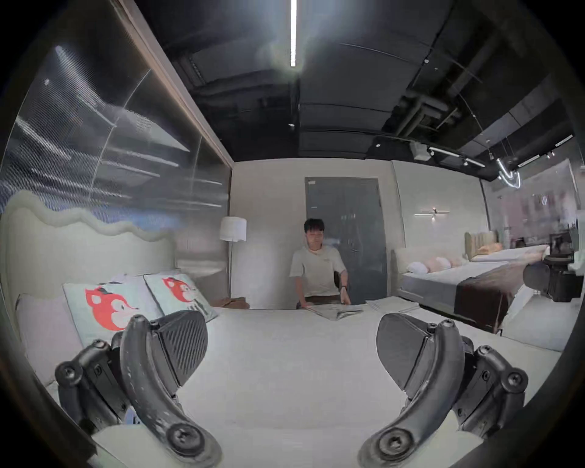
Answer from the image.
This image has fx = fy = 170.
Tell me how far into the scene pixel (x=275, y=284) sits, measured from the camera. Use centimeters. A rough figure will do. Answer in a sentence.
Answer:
Pixel (x=275, y=284) appears at a camera distance of 273cm.
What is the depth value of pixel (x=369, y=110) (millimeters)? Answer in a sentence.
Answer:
Pixel (x=369, y=110) is at a depth of 1789mm.
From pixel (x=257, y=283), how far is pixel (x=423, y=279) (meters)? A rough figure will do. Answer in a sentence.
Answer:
A string stretched from pixel (x=257, y=283) to pixel (x=423, y=279) would measure 2.53m.
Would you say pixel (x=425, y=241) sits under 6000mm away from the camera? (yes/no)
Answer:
Yes
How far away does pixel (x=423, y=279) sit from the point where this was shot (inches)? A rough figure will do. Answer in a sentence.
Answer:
Pixel (x=423, y=279) is at a depth of 76in.
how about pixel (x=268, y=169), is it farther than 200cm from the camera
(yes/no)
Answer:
Yes
